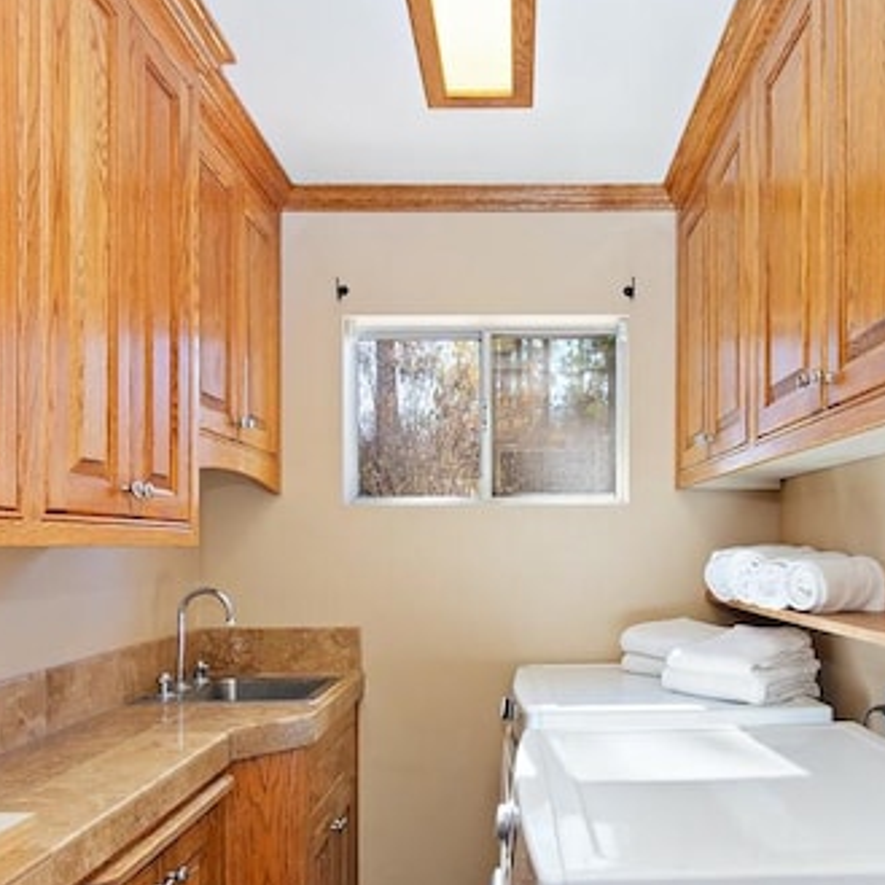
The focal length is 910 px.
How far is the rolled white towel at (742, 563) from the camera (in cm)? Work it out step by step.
Opposite edges: (716, 599), (790, 545)
Physical span ≈ 24.6 cm
Apparent span = sqrt((790 - 716)^2 + (599 - 545)^2) = 92 px
Depth = focal length * physical span / apparent span = 910 * 24.6 / 92 = 243.3 cm
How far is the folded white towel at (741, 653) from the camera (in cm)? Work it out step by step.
Opposite edges: (668, 654), (815, 653)
Physical span ≈ 37.5 cm
Apparent span = sqrt((815 - 668)^2 + (654 - 653)^2) = 147 px
Depth = focal length * physical span / apparent span = 910 * 37.5 / 147 = 232.1 cm
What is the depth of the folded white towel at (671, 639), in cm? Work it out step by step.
Opposite edges: (619, 640), (724, 628)
Physical span ≈ 31.6 cm
Apparent span = sqrt((724 - 619)^2 + (640 - 628)^2) = 106 px
Depth = focal length * physical span / apparent span = 910 * 31.6 / 106 = 271.3 cm
